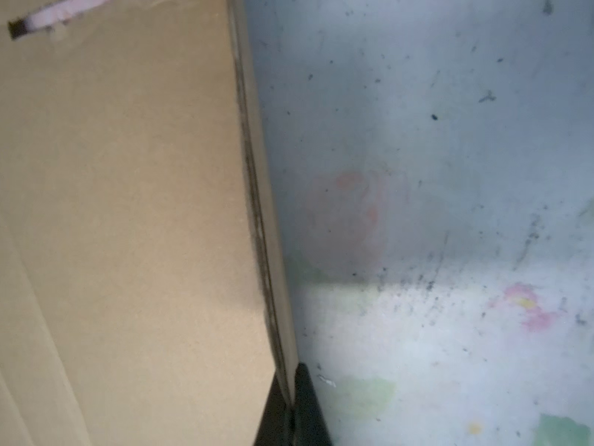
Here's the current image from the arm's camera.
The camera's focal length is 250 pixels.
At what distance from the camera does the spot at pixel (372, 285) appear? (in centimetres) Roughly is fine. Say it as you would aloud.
thirteen centimetres

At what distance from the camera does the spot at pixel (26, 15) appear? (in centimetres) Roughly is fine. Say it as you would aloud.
eleven centimetres

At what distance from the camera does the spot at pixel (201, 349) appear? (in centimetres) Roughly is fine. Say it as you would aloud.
thirteen centimetres

